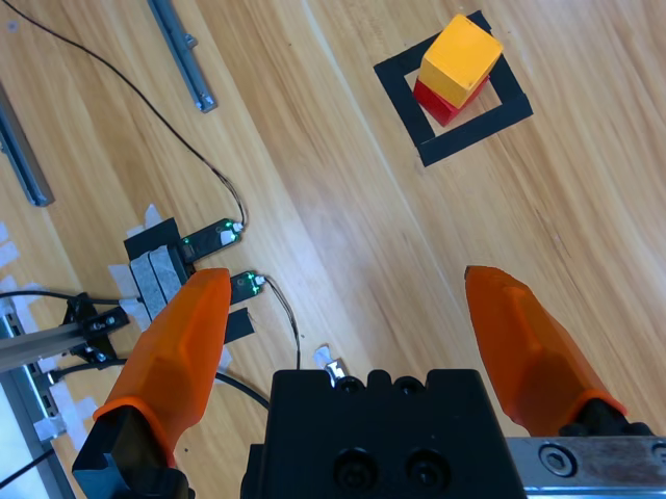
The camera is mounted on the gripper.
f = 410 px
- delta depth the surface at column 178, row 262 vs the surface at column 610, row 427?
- 285 millimetres
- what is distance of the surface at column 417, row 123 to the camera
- 360 millimetres
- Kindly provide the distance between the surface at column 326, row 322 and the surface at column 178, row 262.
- 145 millimetres
